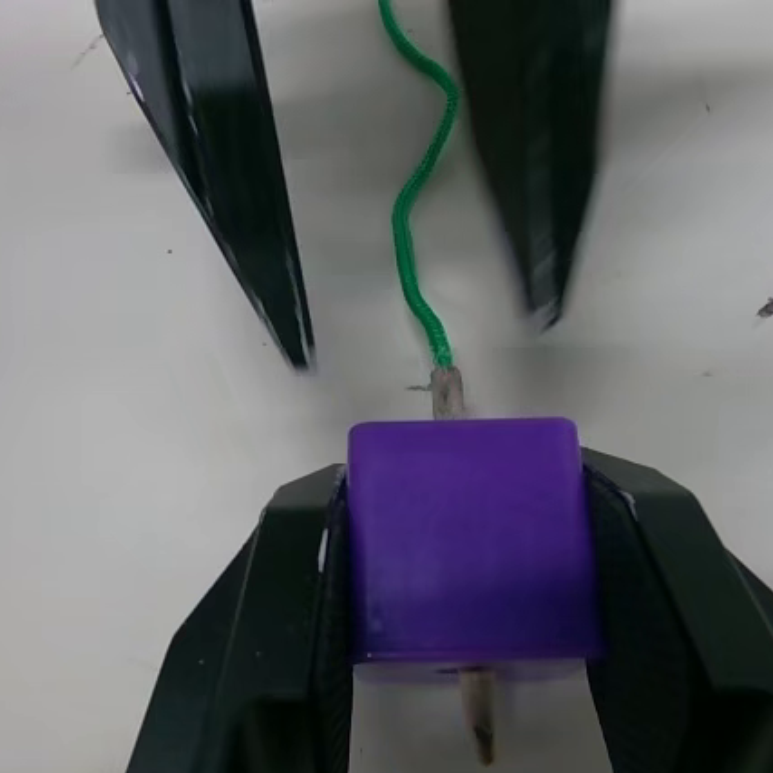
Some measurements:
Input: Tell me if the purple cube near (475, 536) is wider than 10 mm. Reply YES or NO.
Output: YES
